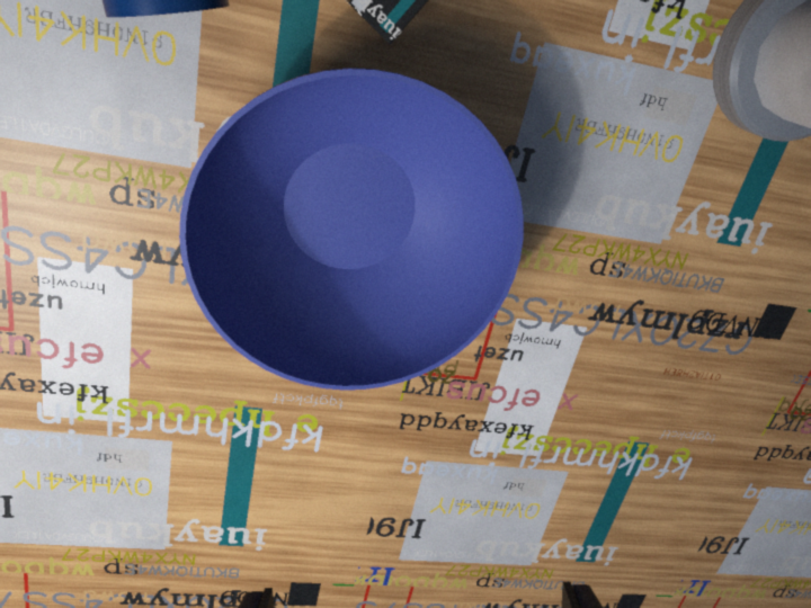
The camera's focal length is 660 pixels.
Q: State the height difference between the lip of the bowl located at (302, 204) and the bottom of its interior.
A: 6.0 cm
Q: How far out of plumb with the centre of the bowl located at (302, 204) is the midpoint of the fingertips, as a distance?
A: 0.7 cm
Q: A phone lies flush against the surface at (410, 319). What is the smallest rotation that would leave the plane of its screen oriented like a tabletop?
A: 50 deg
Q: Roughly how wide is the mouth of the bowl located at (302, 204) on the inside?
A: 16.5 cm
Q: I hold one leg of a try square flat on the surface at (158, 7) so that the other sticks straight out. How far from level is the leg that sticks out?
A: 88 deg
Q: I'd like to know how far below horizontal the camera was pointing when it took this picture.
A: 62 deg
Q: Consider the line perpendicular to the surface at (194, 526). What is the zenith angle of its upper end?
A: 0 deg
